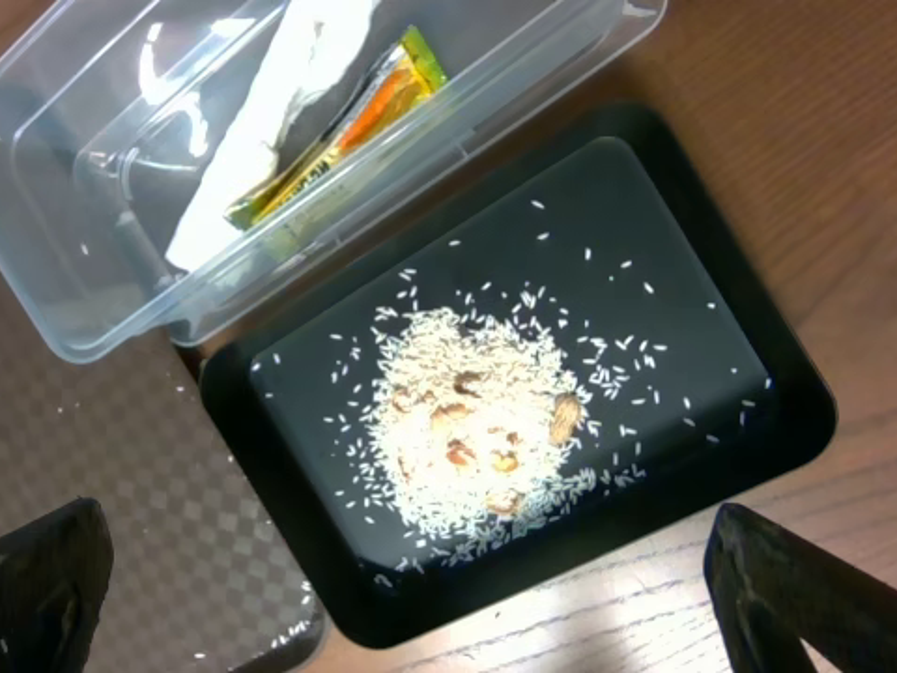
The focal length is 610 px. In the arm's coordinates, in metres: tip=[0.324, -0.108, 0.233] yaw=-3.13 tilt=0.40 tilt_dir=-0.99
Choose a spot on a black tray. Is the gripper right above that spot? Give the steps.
Black tray: pixel (602, 189)
Going straight down, the gripper lands at: (500, 356)
Error right in the image ≈ 0.050 m
Error up in the image ≈ 0.086 m
Image right, in the arm's axes = (cos(yaw), sin(yaw)) = (cos(-3.13), sin(-3.13)) = (-1.000, -0.012)
Image up, in the arm's axes = (-sin(yaw), cos(yaw)) = (0.012, -1.000)
Move = error right × image right + error up × image up = 0.050 × (-1.000, -0.012) + 0.086 × (0.012, -1.000) = (-0.049, -0.087) m
Goal = tip + move = (0.324, -0.108) + (-0.049, -0.087) = (0.275, -0.195) m
Length of the move = √((-0.049)² + (-0.087)²) = 0.100 m
Lined up (within 0.02 m)? 0.100 ≥ 0.02, so no
